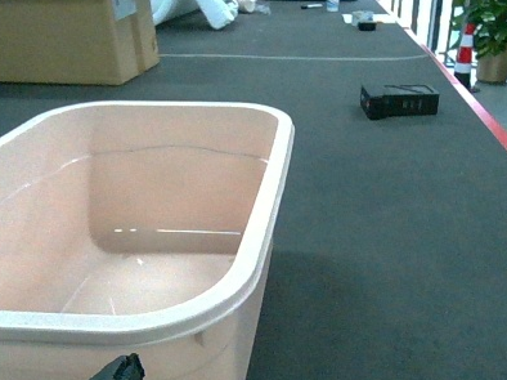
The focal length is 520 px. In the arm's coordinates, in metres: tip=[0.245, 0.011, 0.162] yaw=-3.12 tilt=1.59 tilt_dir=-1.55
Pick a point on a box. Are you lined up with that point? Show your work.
Box: pixel (85, 305)
Going straight down, the gripper lands: below the image
Gap right in the image ≈ -0.204 m
Gap up in the image ≈ 0.308 m
Image right, in the arm's axes = (cos(yaw), sin(yaw)) = (cos(-3.12), sin(-3.12)) = (-1.000, -0.022)
Image up, in the arm's axes = (-sin(yaw), cos(yaw)) = (0.022, -1.000)
Move = gap right × image right + gap up × image up = -0.204 × (-1.000, -0.022) + 0.308 × (0.022, -1.000) = (0.211, -0.304) m
New position = tip + move = (0.245, 0.011) + (0.211, -0.304) = (0.456, -0.293) m
Length of the move = √(0.211² + (-0.304)²) = 0.370 m
Lined up (within 0.02 m)? 0.370 ≥ 0.02, so no
